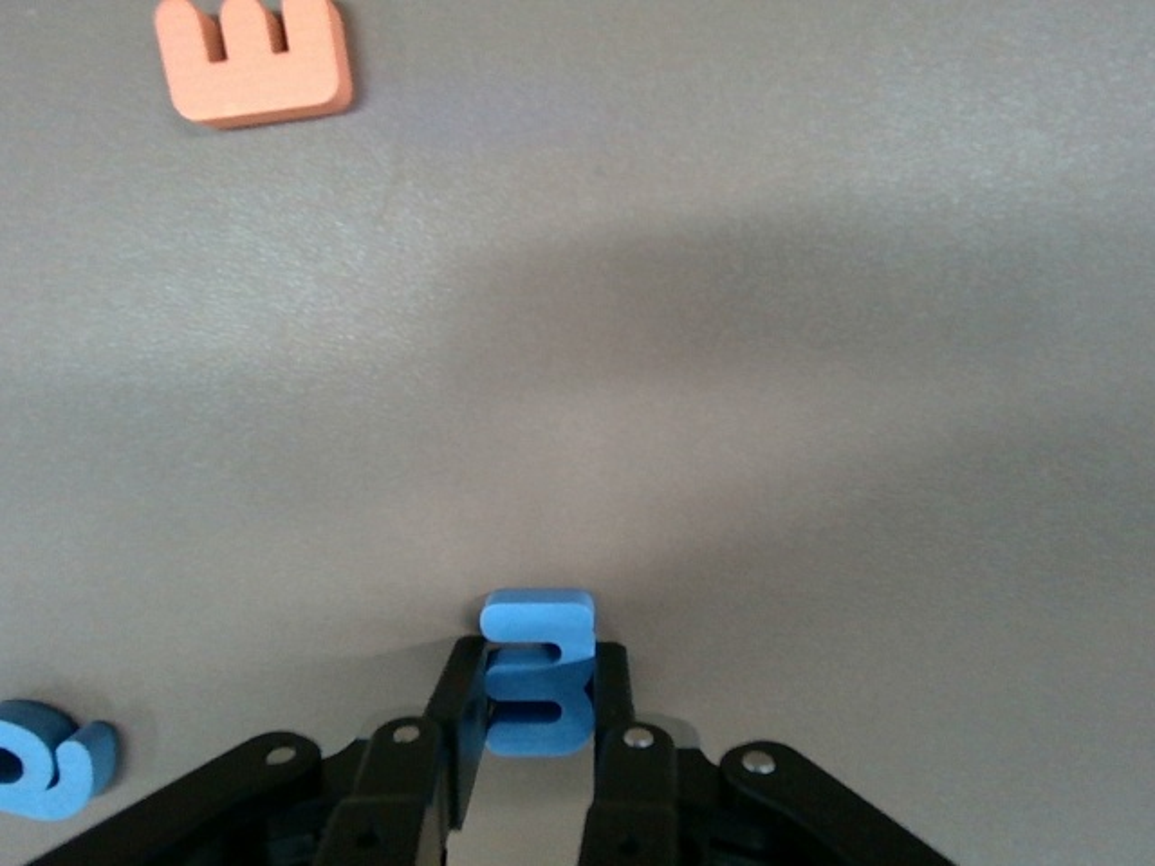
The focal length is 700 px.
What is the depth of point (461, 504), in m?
0.151
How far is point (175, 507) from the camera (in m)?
0.152
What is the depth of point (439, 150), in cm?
13.5
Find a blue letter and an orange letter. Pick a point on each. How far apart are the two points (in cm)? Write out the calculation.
Blue letter: at (536, 677), depth ≈ 14.7 cm
Orange letter: at (255, 60), depth ≈ 12.5 cm
Gap across the image ≈ 12.9 cm
Depth gap = 14.7 − 12.5 = 2.2 cm
Straight-line distance = √(gap across the image² + depth gap²) = √(12.9² + 2.2²) = 13.1 cm
